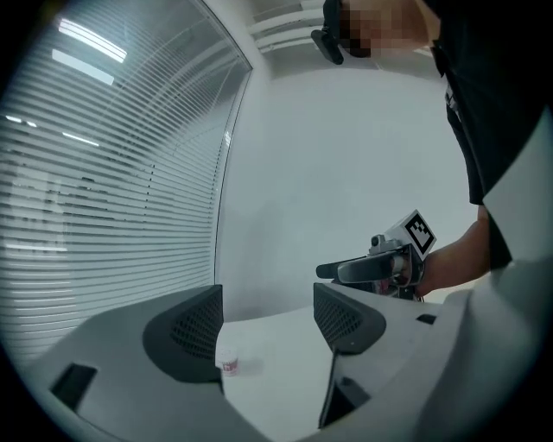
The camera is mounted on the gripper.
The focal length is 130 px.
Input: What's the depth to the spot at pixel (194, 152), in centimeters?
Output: 46.5 centimeters
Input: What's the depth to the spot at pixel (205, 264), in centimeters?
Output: 56.0 centimeters
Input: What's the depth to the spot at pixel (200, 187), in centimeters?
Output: 51.6 centimeters
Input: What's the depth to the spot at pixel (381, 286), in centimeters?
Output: 15.8 centimeters
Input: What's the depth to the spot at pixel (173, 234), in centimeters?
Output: 41.1 centimeters
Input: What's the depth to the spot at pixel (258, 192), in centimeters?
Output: 65.6 centimeters
